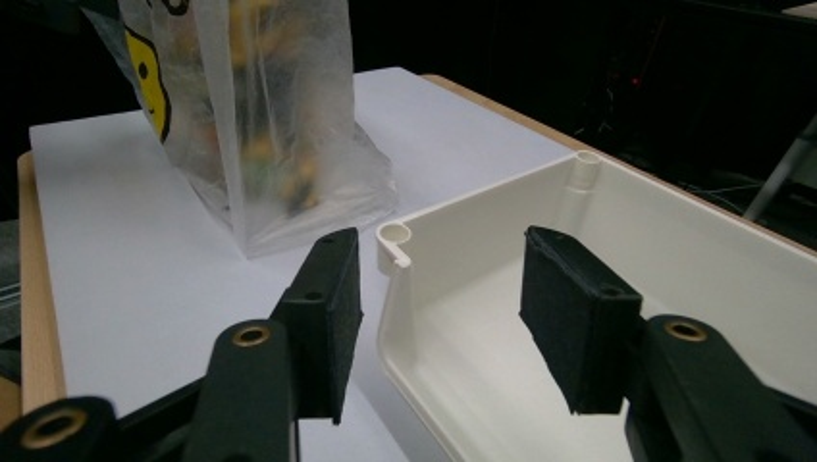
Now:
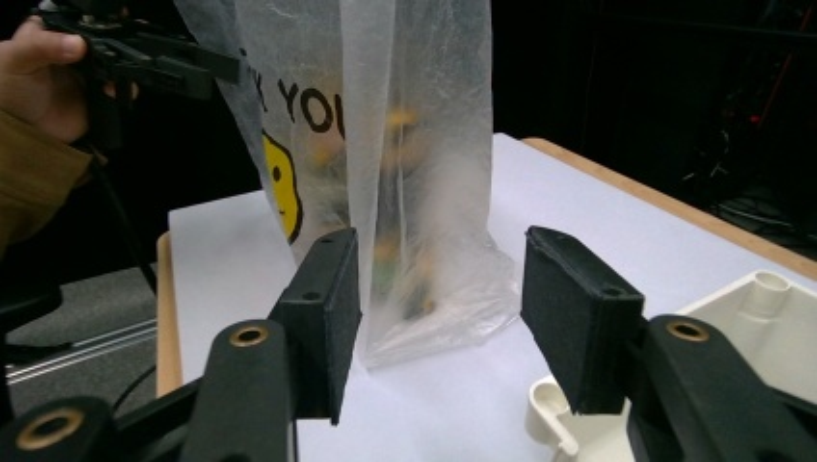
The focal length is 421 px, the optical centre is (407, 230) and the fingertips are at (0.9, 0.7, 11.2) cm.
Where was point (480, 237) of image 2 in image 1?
[348, 127]
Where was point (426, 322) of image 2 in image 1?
[307, 215]
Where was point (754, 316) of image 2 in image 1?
[576, 188]
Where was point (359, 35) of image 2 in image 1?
out of view
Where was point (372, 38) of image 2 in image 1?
out of view
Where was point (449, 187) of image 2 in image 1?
[313, 75]
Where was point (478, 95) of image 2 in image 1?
out of view
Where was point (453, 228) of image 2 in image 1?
[323, 118]
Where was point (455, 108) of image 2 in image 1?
out of view
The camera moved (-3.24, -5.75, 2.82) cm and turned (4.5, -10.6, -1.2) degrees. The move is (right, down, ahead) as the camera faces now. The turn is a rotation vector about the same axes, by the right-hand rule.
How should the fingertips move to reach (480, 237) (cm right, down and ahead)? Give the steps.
Match in image 1: (348, 127)
Lens distortion: small
Corrected for the turn = (348, 127) rotated by (-4.5, 10.6, 1.2) degrees = (428, 162)
Parallax in y = 162 − 237 = -75 px
Pixels from centre = 162 − 230 = -68 px
Depth = (focal length × move down − pixels from centre × move ahead) ÷ parallax = (421 × (-5.75) − (-68) × 2.82) ÷ (-75) = (-2420.75 − (-191.76)) ÷ (-75) = -2228.99 ÷ (-75) = 29.7 cm
Right of the camera = (x − centre x) × depth ÷ focal length = (480 − 407) × 29.7 ÷ 421 = 5.1 cm
Down from the camera = (y − centre y) × depth ÷ focal length = (237 − 230) × 29.7 ÷ 421 = 0.5 cm
Offset = (right, down, depth) − fingertips = (5.1, 0.5, 29.7) − (0.9, 0.7, 11.2) = (4.2, -0.2, 18.5) cm
Between the fingers? no
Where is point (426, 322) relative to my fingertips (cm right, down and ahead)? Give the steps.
Match in image 1: (307, 215)
Lens distortion: small
Corrected for the turn = (307, 215) rotated by (-4.5, 10.6, 1.2) degrees = (387, 247)
Parallax in y = 247 − 322 = -75 px
Pixels from centre = 247 − 230 = 17 px
Depth = (focal length × move down − pixels from centre × move ahead) ÷ parallax = (421 × (-5.75) − 17 × 2.82) ÷ (-75) = (-2420.75 − 47.94) ÷ (-75) = -2468.69 ÷ (-75) = 32.9 cm
Right of the camera = (x − centre x) × depth ÷ focal length = (426 − 407) × 32.9 ÷ 421 = 1.5 cm
Down from the camera = (y − centre y) × depth ÷ focal length = (322 − 230) × 32.9 ÷ 421 = 7.2 cm
Offset = (right, down, depth) − fingertips = (1.5, 7.2, 32.9) − (0.9, 0.7, 11.2) = (0.6, 6.5, 21.7) cm
Between the fingers? no
